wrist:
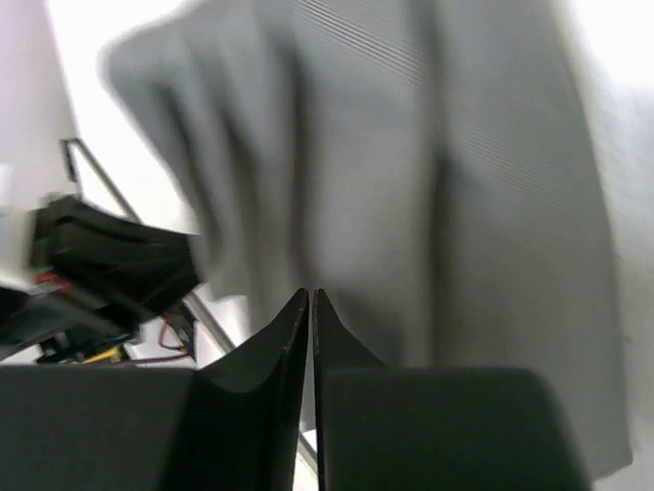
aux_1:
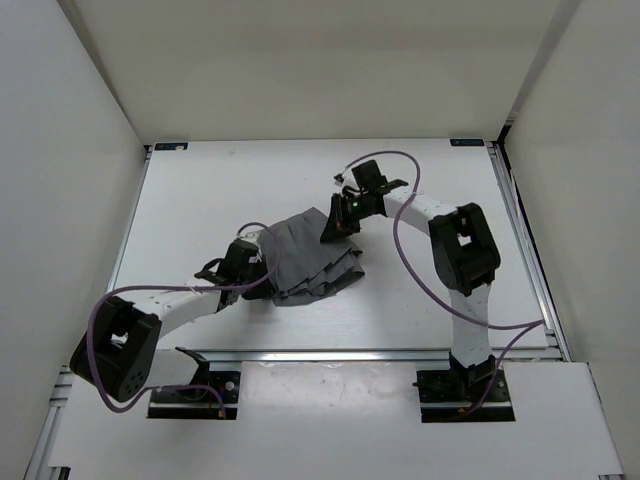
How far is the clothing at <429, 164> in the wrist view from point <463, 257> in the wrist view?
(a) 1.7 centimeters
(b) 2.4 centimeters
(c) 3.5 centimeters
c
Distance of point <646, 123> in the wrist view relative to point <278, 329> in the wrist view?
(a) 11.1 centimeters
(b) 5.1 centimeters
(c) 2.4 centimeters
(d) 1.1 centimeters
a
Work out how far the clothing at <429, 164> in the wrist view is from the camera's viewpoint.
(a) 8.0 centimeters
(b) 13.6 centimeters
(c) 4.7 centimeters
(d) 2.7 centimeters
b
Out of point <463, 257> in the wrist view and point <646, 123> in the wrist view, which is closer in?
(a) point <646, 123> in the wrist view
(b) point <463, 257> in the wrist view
a
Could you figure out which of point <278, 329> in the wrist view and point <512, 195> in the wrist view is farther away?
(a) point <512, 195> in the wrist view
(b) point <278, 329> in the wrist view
a
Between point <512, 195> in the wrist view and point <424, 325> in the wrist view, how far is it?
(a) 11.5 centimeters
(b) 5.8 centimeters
b
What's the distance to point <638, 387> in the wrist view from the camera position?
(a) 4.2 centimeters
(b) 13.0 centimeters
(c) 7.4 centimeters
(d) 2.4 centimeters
b
